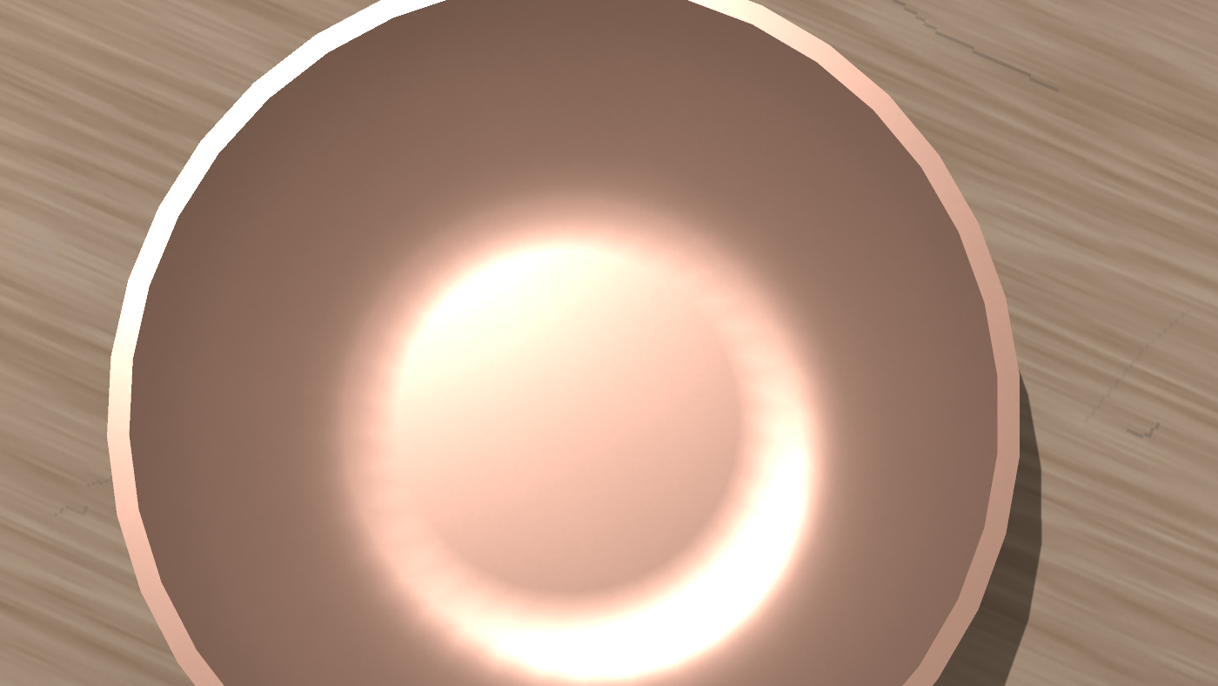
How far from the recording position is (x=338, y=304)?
1.025 feet

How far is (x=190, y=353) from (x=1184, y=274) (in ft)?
0.478

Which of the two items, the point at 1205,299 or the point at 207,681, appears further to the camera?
the point at 1205,299

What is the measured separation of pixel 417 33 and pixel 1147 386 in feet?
0.388

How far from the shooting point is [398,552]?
310 mm

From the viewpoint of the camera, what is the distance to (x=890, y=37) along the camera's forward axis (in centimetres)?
32.2

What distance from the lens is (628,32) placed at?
30.3 centimetres

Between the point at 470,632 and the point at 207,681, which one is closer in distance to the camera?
the point at 207,681

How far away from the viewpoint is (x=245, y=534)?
0.302m

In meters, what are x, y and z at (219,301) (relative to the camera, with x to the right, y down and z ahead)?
(-0.055, -0.006, 0.303)

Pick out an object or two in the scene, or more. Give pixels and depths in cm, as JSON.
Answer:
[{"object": "bowl", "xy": [564, 364], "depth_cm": 31.3}]

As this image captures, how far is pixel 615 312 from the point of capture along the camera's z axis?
31.4 cm

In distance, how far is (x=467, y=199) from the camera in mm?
315

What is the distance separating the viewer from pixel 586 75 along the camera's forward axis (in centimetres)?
30.8

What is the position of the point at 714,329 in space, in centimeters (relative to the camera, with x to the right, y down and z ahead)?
(1.5, -0.2, 31.3)

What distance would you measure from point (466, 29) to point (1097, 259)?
0.099 m

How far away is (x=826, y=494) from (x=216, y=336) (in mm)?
90
